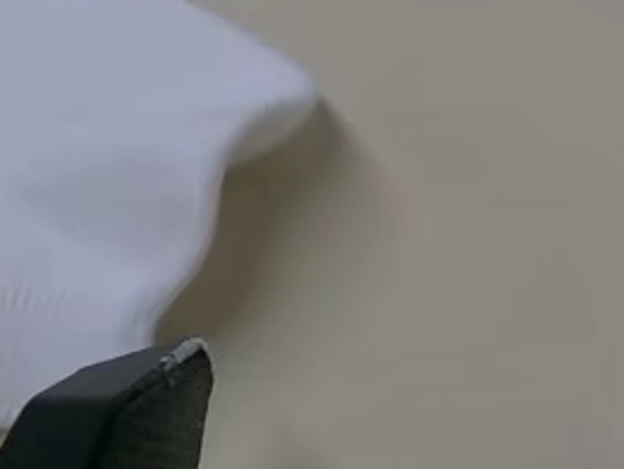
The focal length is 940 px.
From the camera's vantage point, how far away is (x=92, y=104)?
0.566 ft

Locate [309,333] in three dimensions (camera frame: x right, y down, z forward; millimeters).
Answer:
(0, 15, 140)

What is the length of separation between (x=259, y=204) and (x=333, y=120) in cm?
2.1

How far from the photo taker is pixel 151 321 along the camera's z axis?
0.139m

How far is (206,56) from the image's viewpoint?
0.573ft

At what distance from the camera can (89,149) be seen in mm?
166

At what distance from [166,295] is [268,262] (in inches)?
0.67

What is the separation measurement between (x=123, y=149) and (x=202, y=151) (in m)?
0.018

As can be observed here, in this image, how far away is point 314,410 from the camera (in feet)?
0.434

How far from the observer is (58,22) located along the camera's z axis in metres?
0.188

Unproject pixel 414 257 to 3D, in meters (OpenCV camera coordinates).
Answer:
(0.016, 0.004, 0.145)

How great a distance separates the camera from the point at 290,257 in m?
0.148

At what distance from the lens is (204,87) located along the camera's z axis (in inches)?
6.62

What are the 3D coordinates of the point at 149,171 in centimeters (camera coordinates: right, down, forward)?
(-2.6, -1.0, 15.8)

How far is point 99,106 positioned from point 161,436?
0.319ft

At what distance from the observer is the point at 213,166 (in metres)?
0.150
